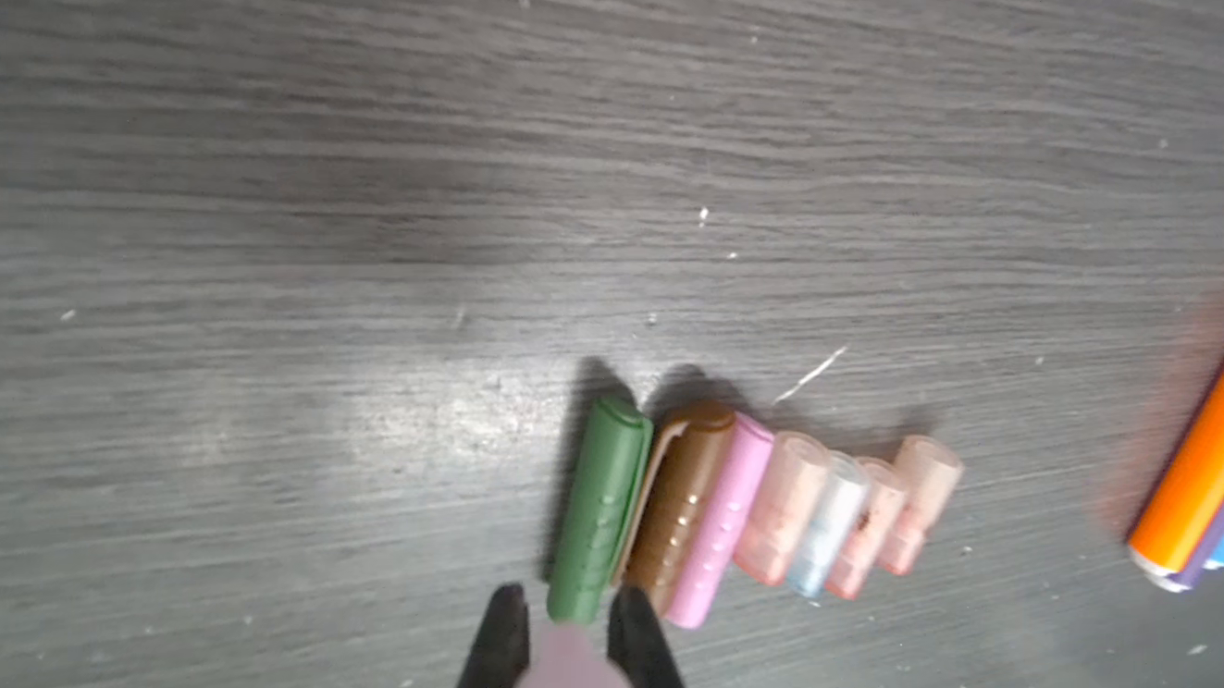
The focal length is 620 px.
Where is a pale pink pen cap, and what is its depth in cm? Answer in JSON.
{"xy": [926, 462], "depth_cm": 17.2}
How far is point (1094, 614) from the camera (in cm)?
26.5
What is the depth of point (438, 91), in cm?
10.8
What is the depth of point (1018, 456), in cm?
20.2
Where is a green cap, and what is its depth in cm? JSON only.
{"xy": [618, 431], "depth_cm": 13.5}
